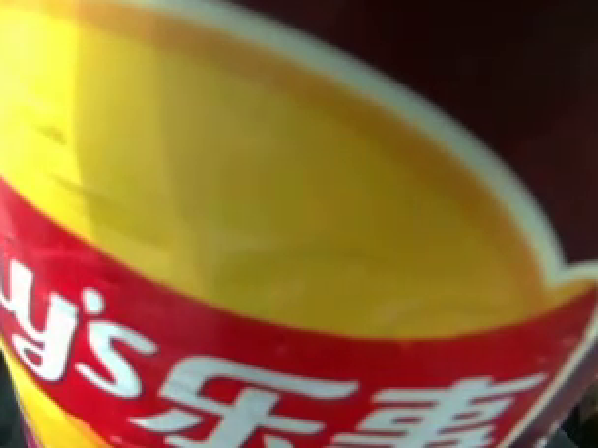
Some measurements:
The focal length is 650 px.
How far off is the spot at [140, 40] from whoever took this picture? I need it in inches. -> Around 1.5 in.
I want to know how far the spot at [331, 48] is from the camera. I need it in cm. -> I'd estimate 3.8 cm.
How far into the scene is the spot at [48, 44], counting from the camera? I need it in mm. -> Roughly 39 mm.
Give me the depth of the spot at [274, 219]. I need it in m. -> 0.044 m from the camera.
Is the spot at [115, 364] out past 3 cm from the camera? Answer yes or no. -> yes
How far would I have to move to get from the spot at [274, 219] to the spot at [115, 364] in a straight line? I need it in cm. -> I'd say 2.1 cm.
